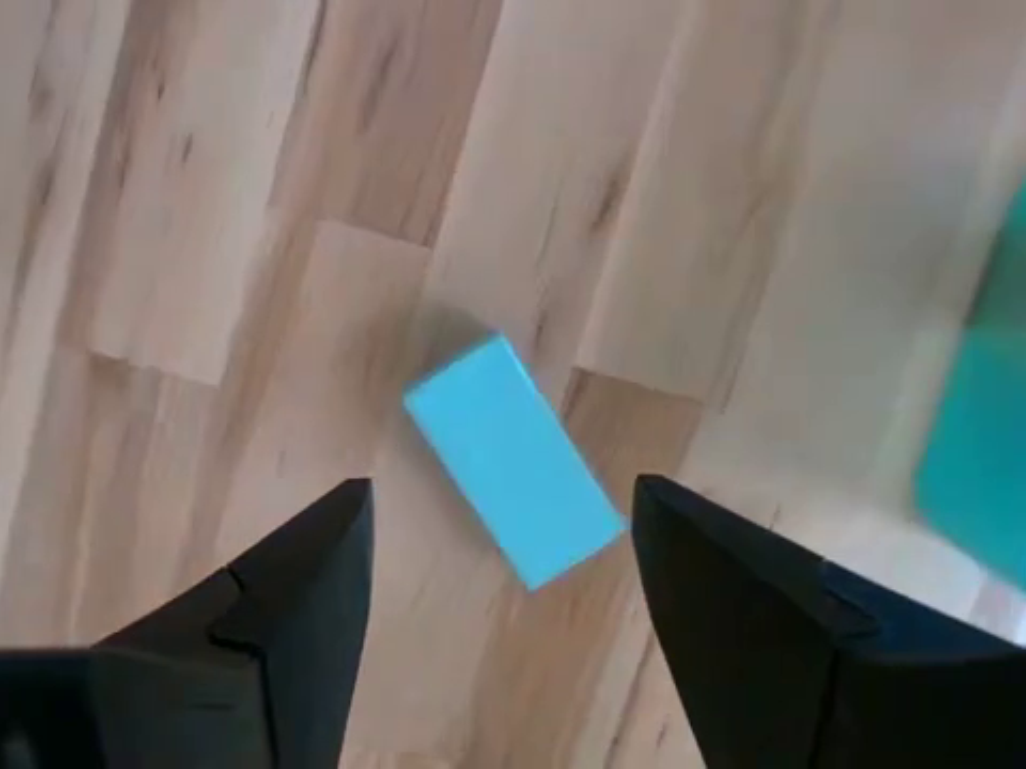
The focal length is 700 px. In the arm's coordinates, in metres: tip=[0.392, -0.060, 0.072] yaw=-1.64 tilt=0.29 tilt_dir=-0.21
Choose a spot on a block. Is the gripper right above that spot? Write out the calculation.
Block: at (482, 413)
Where the gripper would land: (478, 440)
Offset right in the image ≈ 0.001 m
Offset up in the image ≈ 0.007 m
Image right, in the arm's axes = (cos(yaw), sin(yaw)) = (cos(-1.64), sin(-1.64)) = (-0.069, -0.998)
Image up, in the arm's axes = (-sin(yaw), cos(yaw)) = (0.998, -0.069)
Move = offset right × image right + offset up × image up = 0.001 × (-0.069, -0.998) + 0.007 × (0.998, -0.069) = (0.007, -0.001) m
Goal = tip + move = (0.392, -0.060) + (0.007, -0.001) = (0.399, -0.061) m
Length of the move = √(0.007² + (-0.001)²) = 0.007 m
Lined up (within 0.02 m)? 0.007 < 0.02, so yes
